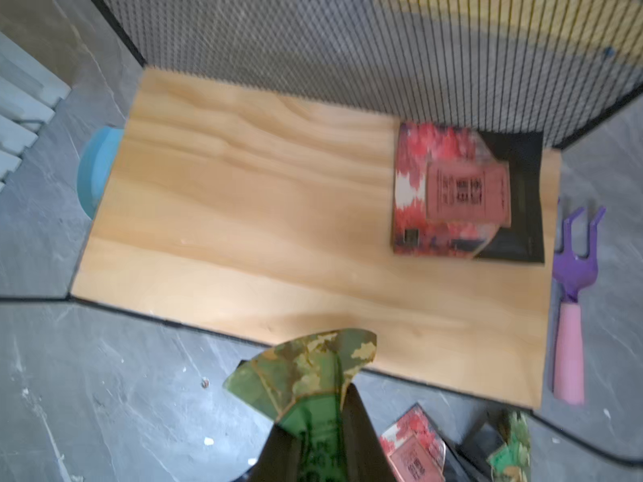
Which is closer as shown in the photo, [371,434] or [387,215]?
[371,434]

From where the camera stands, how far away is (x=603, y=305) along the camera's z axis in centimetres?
32.9

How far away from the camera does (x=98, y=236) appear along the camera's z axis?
16.5 cm

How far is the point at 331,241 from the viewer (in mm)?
167

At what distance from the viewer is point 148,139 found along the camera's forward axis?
176 mm

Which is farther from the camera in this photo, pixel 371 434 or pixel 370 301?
pixel 370 301

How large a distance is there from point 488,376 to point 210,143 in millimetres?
216

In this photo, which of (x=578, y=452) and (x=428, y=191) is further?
(x=578, y=452)

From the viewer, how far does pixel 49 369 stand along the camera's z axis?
1.024 feet

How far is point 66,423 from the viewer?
304 mm

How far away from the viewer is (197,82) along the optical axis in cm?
18.5

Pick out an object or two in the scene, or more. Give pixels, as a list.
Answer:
- crumpled green tea bag (308, 362)

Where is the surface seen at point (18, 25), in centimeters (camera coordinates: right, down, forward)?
(-42.7, -28.2, 37.9)

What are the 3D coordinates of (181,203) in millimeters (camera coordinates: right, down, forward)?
(-88, -22, 170)

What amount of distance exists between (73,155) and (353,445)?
468 millimetres

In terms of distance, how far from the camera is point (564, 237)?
0.338 m

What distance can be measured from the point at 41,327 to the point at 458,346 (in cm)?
44.7

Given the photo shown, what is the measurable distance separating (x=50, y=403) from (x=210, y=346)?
0.191 m
